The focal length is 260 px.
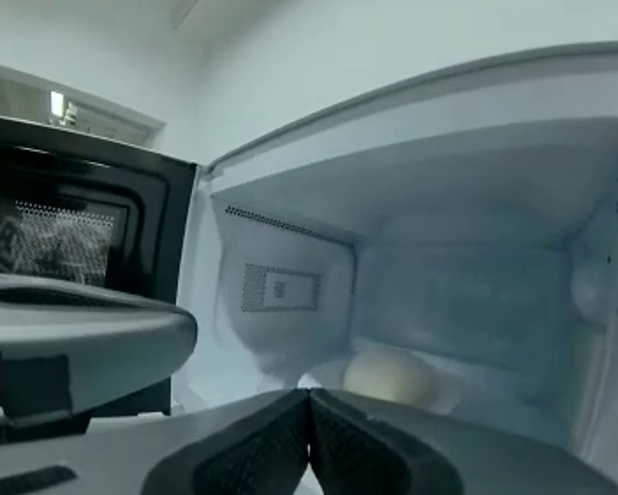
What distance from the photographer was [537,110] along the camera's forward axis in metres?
0.072

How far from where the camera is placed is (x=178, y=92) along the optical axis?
2225 mm

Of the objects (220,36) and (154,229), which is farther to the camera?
(220,36)

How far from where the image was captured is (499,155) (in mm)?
99

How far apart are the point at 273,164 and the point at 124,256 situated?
0.150 metres

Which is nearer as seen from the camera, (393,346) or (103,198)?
(103,198)

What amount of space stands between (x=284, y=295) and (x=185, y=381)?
6.35 inches

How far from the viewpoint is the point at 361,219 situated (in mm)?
334

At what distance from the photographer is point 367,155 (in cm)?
12.5

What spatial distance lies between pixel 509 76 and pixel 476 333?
12.04 inches

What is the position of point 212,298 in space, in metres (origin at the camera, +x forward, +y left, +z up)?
(0.233, 0.089, -0.046)

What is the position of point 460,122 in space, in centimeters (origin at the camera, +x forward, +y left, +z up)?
(9.2, -5.9, 5.0)

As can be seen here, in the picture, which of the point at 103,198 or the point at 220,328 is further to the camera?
the point at 220,328

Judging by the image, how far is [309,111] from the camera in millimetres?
146

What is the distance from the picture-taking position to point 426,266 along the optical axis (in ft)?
1.150

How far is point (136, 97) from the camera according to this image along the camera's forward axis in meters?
1.990

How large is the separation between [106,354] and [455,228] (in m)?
0.340

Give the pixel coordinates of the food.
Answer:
[395,381]
